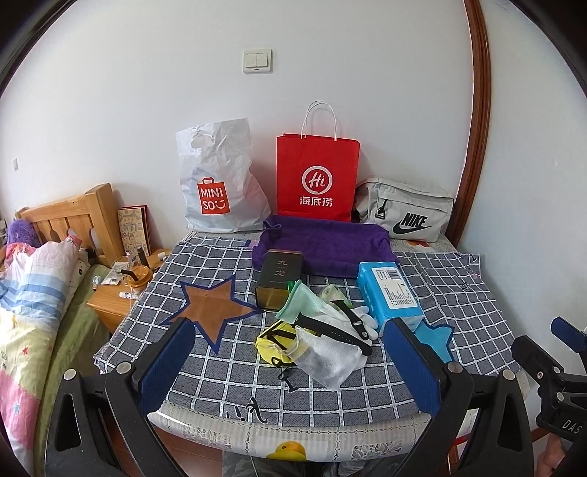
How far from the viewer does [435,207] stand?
61.6 cm

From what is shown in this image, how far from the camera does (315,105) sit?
0.582m

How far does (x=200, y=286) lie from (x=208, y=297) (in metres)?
0.040

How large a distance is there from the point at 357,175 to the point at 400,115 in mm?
271

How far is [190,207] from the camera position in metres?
0.599

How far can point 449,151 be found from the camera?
62.2 cm

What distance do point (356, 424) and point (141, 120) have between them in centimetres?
103.8

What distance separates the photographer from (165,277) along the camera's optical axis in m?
0.472

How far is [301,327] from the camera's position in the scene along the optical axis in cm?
33.1

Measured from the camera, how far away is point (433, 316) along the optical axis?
40.6 centimetres

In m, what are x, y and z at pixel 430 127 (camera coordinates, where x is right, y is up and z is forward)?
(0.490, 0.448, 0.584)

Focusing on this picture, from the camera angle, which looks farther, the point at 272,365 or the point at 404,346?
the point at 272,365

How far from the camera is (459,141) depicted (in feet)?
1.945

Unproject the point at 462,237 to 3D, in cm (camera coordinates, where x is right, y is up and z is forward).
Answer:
(71.4, 7.4, 73.2)

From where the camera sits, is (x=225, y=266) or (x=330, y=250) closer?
(x=225, y=266)

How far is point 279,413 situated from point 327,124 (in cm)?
73.7
